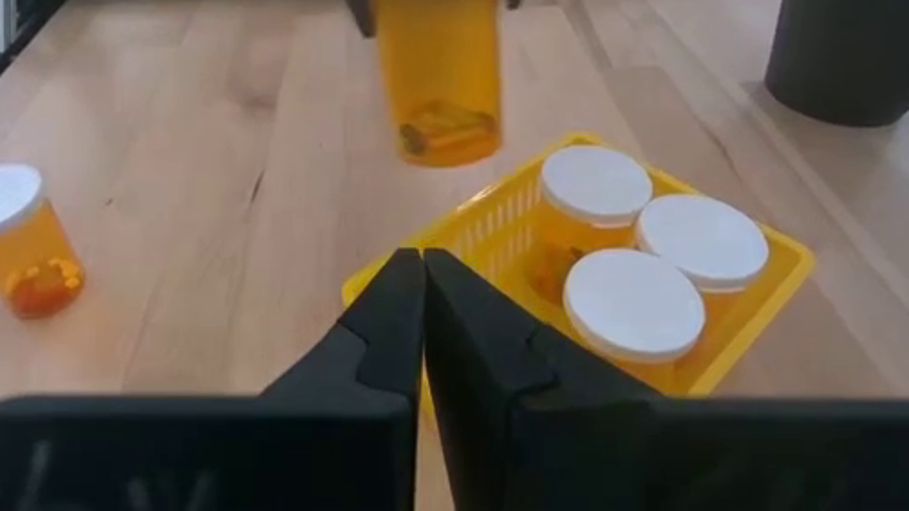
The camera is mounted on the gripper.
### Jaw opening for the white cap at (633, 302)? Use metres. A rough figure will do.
0.05 metres

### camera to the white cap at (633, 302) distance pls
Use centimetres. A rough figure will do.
20 centimetres

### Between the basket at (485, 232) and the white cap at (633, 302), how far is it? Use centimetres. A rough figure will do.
8 centimetres

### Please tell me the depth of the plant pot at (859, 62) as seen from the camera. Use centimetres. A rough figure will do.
35 centimetres

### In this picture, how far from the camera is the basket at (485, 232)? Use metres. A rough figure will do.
0.27 metres

